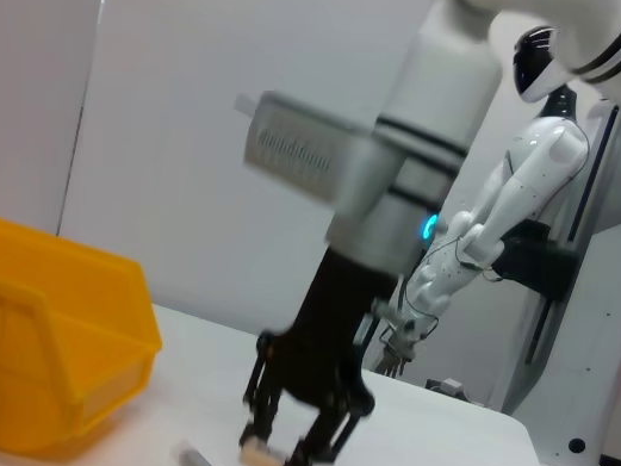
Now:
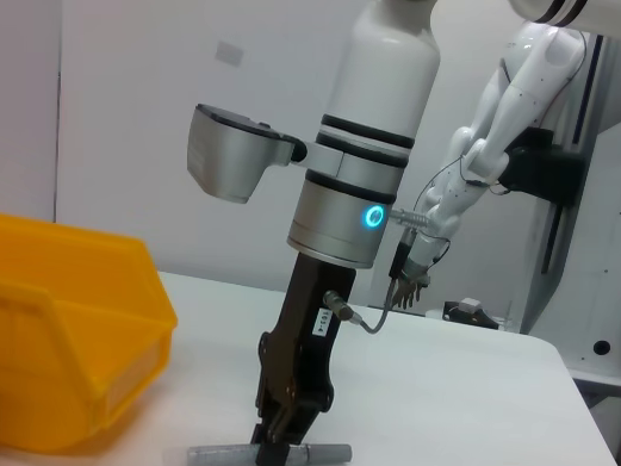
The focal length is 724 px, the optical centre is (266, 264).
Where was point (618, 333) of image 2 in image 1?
[594, 433]
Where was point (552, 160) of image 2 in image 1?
[546, 253]
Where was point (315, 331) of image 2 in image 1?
moved
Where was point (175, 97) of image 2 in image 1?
[190, 139]
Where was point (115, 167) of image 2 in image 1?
[122, 197]
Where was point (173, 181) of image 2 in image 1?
[176, 218]
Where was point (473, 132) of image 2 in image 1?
[472, 218]
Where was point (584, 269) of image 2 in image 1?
[567, 365]
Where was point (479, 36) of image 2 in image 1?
[489, 127]
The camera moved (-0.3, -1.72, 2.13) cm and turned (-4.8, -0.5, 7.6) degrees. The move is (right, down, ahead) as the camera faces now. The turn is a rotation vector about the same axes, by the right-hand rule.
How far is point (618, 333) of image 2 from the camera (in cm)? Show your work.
Same point in image 1: (594, 433)
Lens distortion: small
With the camera's turn undone = (594, 433) rotated by (4.8, 0.5, -7.6) degrees = (613, 326)
Parallax in y = 326 - 333 = -7 px, too small to triangulate
Estimated depth ≈ 202.4 cm
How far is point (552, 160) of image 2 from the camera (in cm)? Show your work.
Same point in image 1: (546, 253)
Lens distortion: small
With the camera's turn undone = (546, 253) rotated by (4.8, 0.5, -7.6) degrees = (547, 154)
Parallax in y = 154 - 160 = -6 px, too small to triangulate
Estimated depth ≈ 197.8 cm
